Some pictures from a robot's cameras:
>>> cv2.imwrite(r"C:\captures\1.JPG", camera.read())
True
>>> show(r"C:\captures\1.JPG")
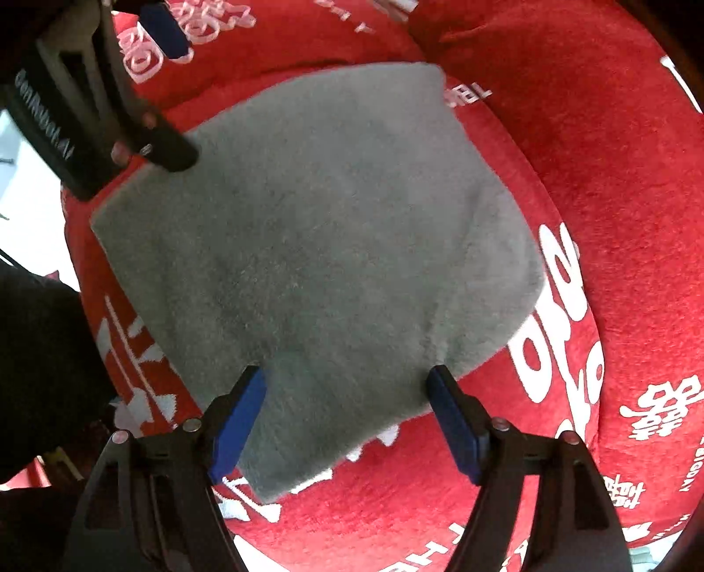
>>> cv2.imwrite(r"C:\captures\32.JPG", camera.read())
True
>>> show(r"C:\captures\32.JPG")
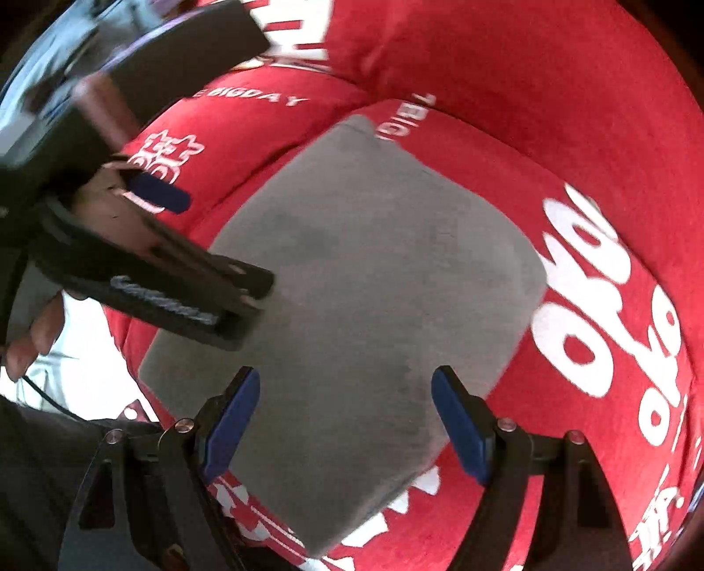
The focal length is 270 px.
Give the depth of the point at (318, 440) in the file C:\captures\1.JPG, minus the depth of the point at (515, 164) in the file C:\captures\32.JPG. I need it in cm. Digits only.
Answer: -11.9
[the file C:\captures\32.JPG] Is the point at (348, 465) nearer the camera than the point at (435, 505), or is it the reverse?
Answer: point at (348, 465)
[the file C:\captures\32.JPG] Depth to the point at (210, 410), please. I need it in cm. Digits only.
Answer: 7.9
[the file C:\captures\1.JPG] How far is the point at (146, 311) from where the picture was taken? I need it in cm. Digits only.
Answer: 12.0
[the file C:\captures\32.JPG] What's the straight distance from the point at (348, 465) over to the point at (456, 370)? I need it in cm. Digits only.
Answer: 7.7
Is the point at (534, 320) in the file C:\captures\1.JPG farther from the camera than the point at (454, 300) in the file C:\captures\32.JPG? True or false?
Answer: True
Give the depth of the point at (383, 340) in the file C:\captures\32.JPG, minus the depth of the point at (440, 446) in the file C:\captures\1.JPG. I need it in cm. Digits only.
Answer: -4.4
